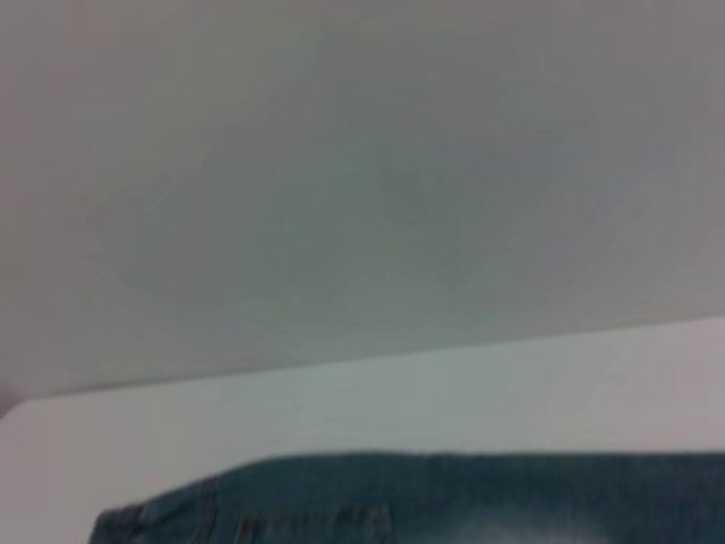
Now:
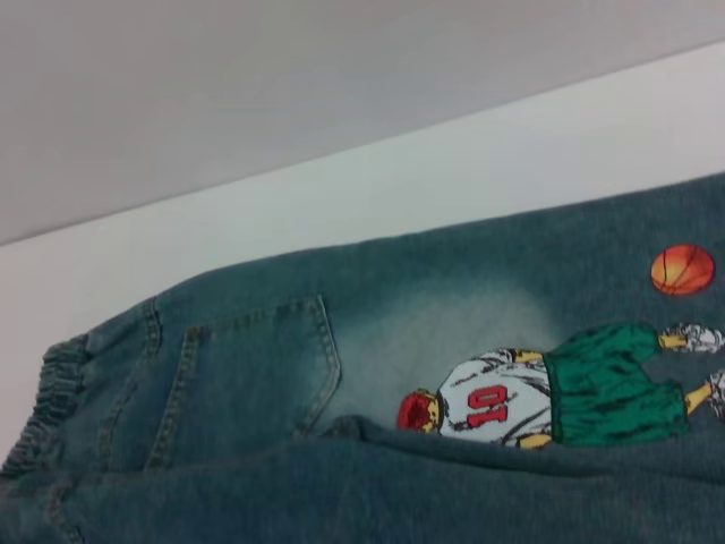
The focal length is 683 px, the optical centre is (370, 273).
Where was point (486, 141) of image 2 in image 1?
[566, 369]
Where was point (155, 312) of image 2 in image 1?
[213, 493]
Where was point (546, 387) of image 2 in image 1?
out of view
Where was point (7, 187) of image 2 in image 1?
[93, 342]
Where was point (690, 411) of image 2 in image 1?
out of view
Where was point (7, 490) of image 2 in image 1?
out of view
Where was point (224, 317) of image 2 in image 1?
[283, 511]
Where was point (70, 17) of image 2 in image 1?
[196, 208]
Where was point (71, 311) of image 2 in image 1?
[126, 474]
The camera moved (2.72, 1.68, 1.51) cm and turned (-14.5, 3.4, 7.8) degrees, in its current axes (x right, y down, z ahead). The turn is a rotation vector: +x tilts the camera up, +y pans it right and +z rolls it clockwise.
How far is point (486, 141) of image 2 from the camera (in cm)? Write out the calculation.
Match in image 1: (566, 369)
Lens distortion: small
Without the rotation = (566, 369) rotated by (14.5, -3.4, -7.8) degrees = (522, 171)
Parallax in x = 522 - 486 = 36 px
Pixels from centre = 522 - 370 = 152 px
Depth = (focal length · move right - pixels from centre · move ahead) / parallax = (683 · 2.72 - 152 · 1.51) / 36 = (1857.76 - 229.52) / 36 = 1628.24 / 36 = 45.2 cm
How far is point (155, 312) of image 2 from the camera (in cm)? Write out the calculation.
Match in image 1: (213, 493)
Lens distortion: small
Without the rotation = (213, 493) rotated by (14.5, -3.4, -7.8) degrees = (198, 336)
Parallax in x = 198 - 155 = 43 px
Pixels from centre = 198 - 370 = -172 px
Depth = (focal length · move right - pixels from centre · move ahead) / parallax = (683 · 2.72 - (-172) · 1.51) / 43 = (1857.76 - (-259.72)) / 43 = 2117.48 / 43 = 49.2 cm
